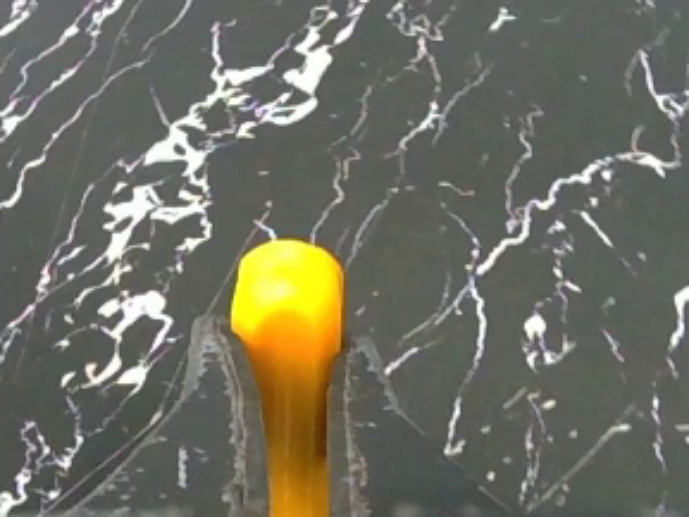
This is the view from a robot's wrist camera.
Not the pixel distance, the real one: how far is the spot at column 275, row 158 from the spot at column 108, row 222? No need to be exact.
3 in
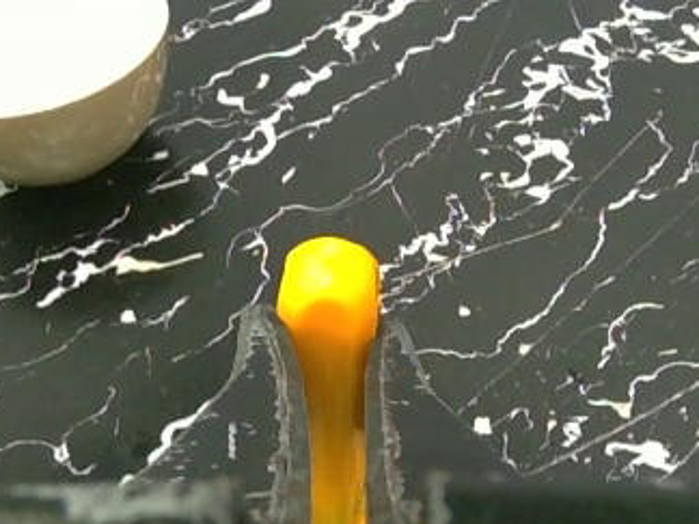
Not the pixel distance, the real one: how far is the spot at column 33, row 425 from the spot at column 80, row 240? No need to be exact.
3 in
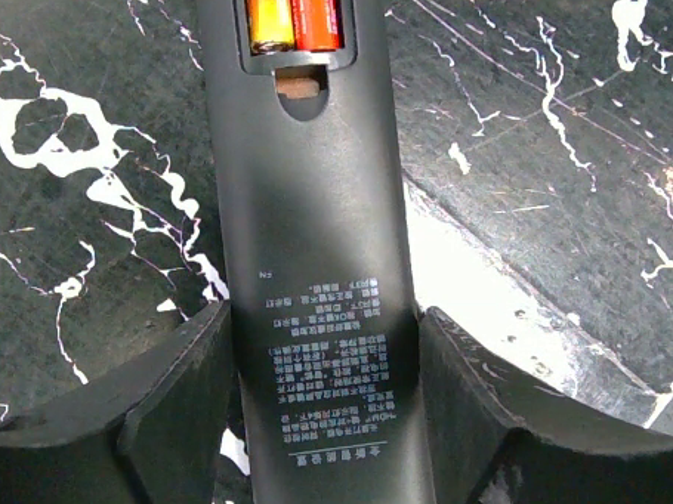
Not the pixel distance, the real one: how far is the spot at column 342, row 503 from the spot at column 318, row 68? No need to be exact.
4 in
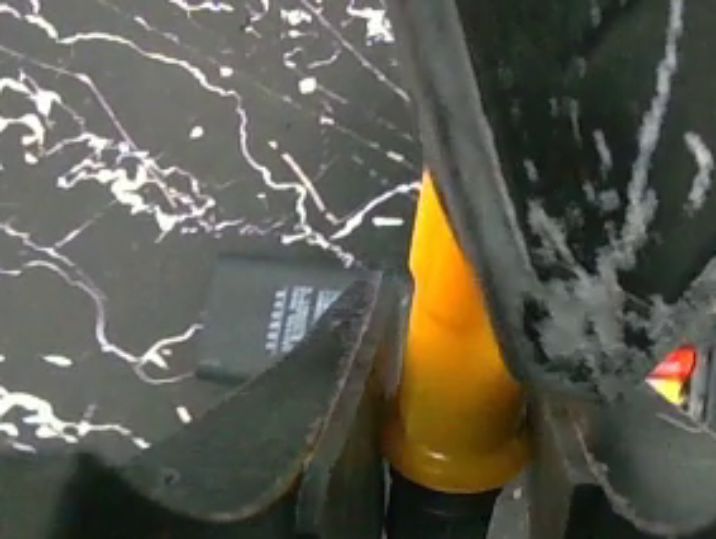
Not the pixel distance, the real one: how far is the spot at column 180, row 216 from the spot at column 380, row 396? No need to be exact.
11 in
